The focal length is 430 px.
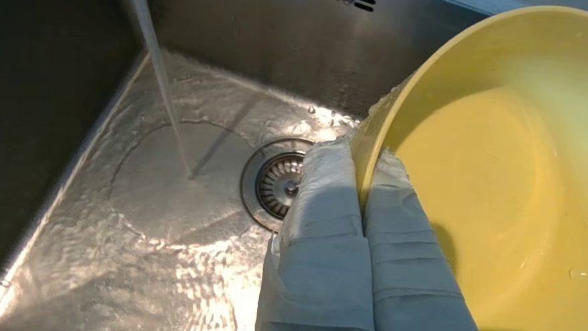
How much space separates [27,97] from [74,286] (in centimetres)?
19.4

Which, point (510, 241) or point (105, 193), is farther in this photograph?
point (105, 193)

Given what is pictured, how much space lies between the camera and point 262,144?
526 millimetres

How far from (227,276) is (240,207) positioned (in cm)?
7.9

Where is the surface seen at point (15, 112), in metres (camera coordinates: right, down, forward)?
(-0.248, -0.047, 0.397)

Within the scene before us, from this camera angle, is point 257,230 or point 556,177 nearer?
point 556,177

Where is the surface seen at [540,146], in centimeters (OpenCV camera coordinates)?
(10.6, -0.8, 18.0)

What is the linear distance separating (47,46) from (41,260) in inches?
8.60

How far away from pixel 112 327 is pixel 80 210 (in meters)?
0.13

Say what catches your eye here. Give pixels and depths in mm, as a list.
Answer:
- pale yellow bowl (552, 191): 183 mm
- drain strainer (277, 185): 507 mm

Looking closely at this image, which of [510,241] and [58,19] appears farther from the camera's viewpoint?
[58,19]

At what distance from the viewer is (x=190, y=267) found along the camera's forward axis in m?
0.47

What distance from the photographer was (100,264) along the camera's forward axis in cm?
46.2

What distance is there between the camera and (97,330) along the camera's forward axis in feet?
1.43

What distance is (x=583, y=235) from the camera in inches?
6.96

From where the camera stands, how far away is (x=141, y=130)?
0.53 meters

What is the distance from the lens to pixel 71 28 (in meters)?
0.43

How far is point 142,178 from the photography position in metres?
0.51
